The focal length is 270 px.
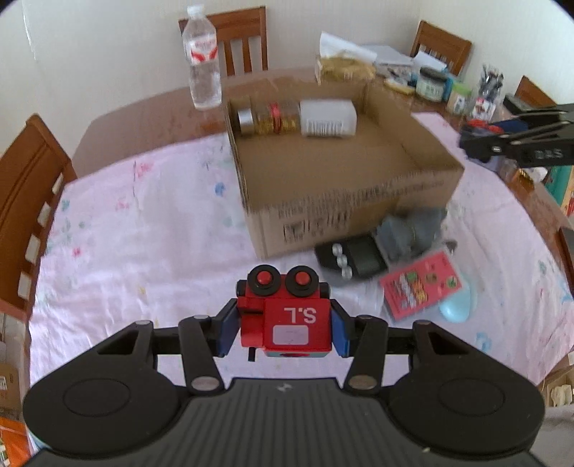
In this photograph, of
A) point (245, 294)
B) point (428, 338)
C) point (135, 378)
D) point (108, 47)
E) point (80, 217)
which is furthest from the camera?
point (108, 47)

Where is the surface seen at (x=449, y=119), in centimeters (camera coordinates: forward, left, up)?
(47.3, -37.4, 27.6)

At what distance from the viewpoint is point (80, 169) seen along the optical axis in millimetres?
395

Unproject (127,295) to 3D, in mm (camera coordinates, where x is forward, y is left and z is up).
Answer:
(249, 169, -59)

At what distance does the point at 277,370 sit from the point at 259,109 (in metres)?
0.345

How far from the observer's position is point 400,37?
3.685ft

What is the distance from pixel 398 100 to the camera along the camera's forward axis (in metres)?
0.504

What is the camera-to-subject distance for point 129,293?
25.1 cm

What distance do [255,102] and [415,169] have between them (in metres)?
0.257

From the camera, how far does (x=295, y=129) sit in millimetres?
390

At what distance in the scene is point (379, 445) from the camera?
0.038m

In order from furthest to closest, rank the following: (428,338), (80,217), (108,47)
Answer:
(108,47)
(80,217)
(428,338)

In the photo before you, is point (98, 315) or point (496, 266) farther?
point (496, 266)

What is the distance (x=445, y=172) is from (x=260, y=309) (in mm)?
238

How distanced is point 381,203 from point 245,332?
0.615ft

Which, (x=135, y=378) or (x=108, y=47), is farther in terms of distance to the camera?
(x=108, y=47)

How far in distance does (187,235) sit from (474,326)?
33.8cm

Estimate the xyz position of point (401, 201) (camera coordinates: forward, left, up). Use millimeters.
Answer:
(259, -124, 42)

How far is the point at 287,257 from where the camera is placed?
0.278 meters

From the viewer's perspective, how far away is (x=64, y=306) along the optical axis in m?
0.236

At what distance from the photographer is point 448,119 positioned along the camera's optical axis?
0.469 meters

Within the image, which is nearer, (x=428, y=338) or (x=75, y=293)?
(x=428, y=338)

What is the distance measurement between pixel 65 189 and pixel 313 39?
1292 millimetres
